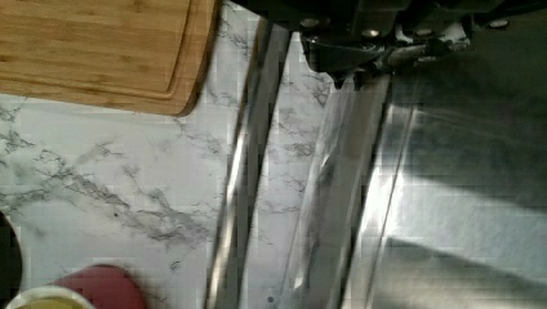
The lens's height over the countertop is 15.6 in.
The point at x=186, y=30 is 0.7 in above the countertop.
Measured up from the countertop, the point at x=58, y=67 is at 0.8 in.
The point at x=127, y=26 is 0.8 in above the countertop.
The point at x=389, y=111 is 8.1 in above the countertop.
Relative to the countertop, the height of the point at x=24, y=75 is 0.7 in.
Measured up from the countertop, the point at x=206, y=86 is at 0.0 in.
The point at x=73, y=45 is 0.8 in above the countertop.
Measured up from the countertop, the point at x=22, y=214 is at 0.0 in.
